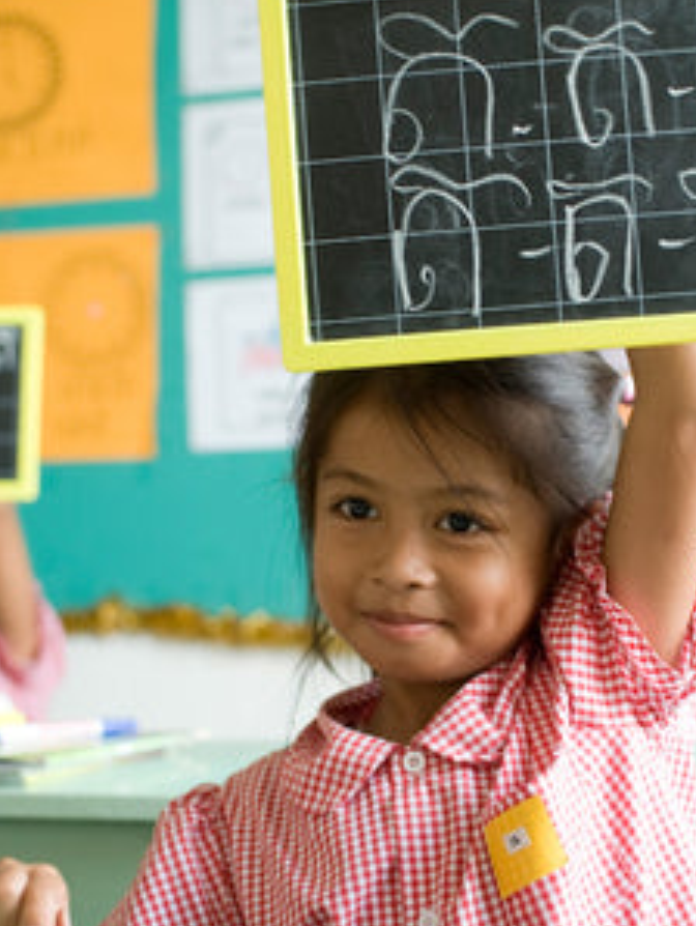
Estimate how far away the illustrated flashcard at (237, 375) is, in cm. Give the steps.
Edges: (244, 276), (244, 452)
True size ≈ 29.7 cm
Size in pixels = 452 − 276 = 176 px
Focal length ≈ 1590 px
Distance = focal length × true size / size in pixels = 1590 × 29.7 / 176 = 268.3 cm
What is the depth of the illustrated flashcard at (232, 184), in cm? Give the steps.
Edges: (220, 101), (228, 269)
True size ≈ 28.5 cm
Size in pixels = √((228 − 220)² + (269 − 101)²) = 168 px
Distance = focal length × true size / size in pixels = 1590 × 28.5 / 168 = 269.7 cm
